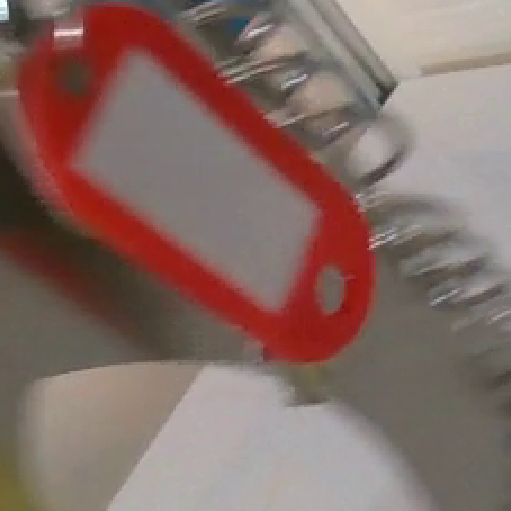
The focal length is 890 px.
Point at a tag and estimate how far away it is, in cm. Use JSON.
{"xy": [156, 156], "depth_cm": 8.5}
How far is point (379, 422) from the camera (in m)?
0.117
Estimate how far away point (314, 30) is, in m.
0.837
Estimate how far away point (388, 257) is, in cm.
10.9
